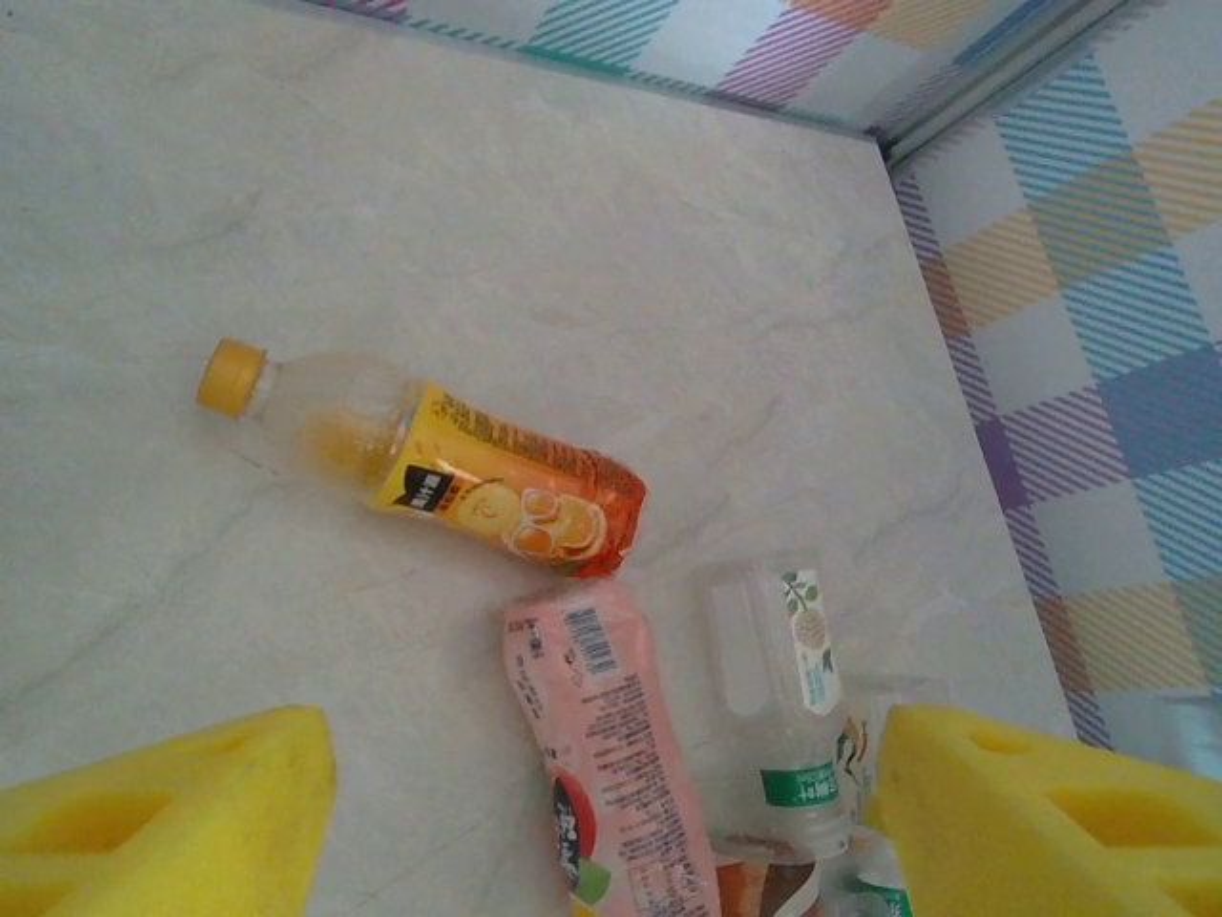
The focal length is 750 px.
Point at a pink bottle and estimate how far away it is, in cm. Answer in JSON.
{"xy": [634, 851], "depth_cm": 31.3}
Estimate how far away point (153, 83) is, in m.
0.360
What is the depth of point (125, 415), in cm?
31.4
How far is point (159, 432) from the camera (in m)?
0.319
